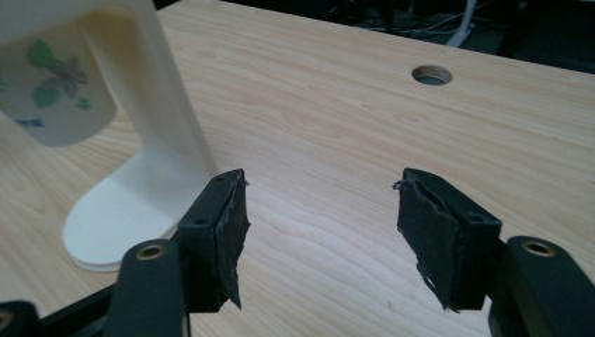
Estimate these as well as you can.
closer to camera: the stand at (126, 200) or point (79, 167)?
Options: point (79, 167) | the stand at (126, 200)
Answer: the stand at (126, 200)
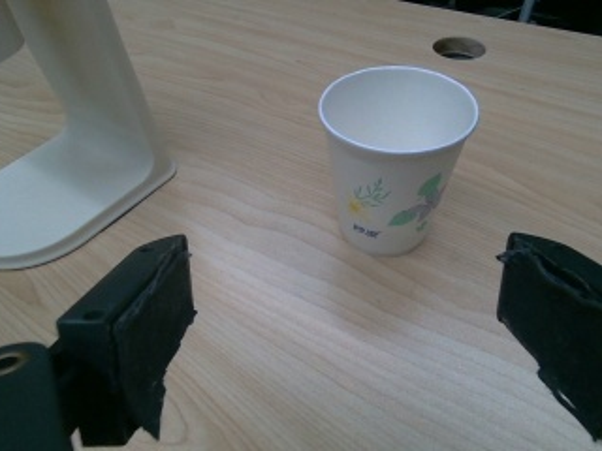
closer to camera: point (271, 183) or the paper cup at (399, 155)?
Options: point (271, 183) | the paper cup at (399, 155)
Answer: the paper cup at (399, 155)
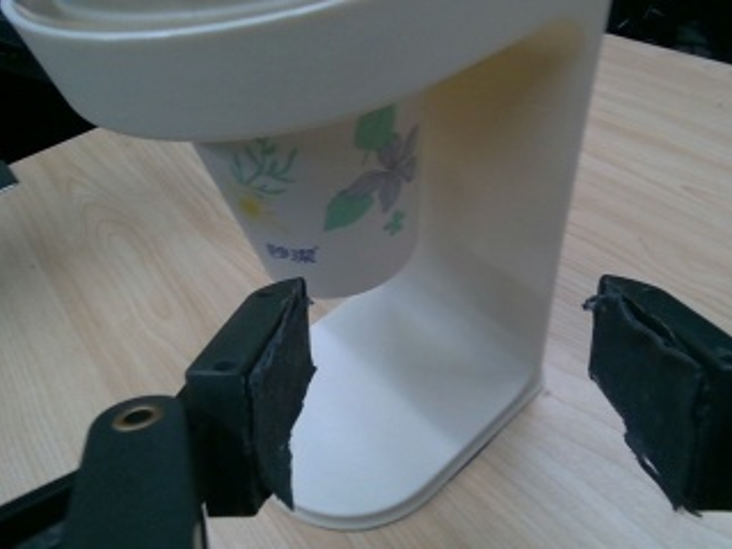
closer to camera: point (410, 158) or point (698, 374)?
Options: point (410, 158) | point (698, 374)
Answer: point (698, 374)
